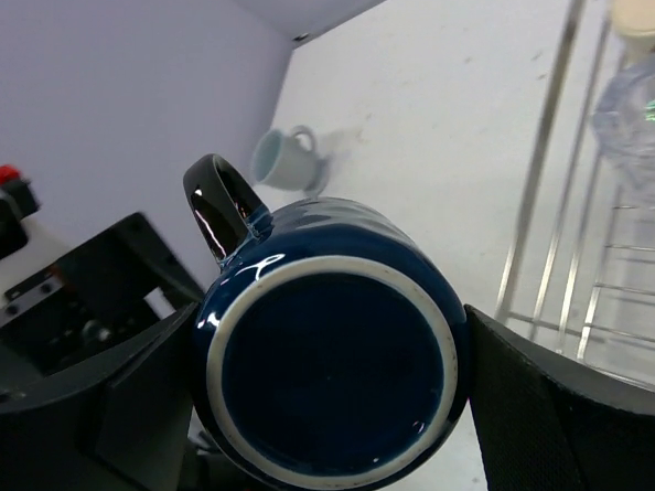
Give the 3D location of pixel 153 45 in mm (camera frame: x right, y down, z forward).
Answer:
(-307, -353, 767)

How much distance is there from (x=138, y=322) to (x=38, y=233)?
8.0 centimetres

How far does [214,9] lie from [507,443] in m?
0.921

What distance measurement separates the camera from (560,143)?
379 mm

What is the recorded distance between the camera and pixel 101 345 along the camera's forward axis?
252 mm

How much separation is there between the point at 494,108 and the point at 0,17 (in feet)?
2.335

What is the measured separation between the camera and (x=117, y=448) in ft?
0.244

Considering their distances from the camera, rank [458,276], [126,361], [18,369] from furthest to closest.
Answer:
1. [458,276]
2. [18,369]
3. [126,361]

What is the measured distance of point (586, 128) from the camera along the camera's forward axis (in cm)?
36.4

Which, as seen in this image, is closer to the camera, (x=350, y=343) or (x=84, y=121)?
(x=350, y=343)

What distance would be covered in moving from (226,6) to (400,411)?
2.994ft

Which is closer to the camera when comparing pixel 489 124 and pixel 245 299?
pixel 245 299

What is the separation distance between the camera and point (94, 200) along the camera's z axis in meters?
0.733

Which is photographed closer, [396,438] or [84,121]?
[396,438]

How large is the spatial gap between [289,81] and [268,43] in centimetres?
10.7

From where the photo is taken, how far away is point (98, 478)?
7.1 centimetres

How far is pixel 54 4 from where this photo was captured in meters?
0.679

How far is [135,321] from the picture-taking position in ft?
0.852

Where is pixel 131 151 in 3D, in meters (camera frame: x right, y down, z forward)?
(-0.342, -0.164, 0.761)

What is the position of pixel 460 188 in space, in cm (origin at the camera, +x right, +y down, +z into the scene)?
(14.0, -6.0, 45.4)

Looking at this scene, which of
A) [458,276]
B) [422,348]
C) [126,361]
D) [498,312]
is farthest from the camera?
[458,276]

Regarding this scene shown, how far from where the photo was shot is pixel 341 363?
0.111m

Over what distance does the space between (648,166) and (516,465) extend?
0.209 metres
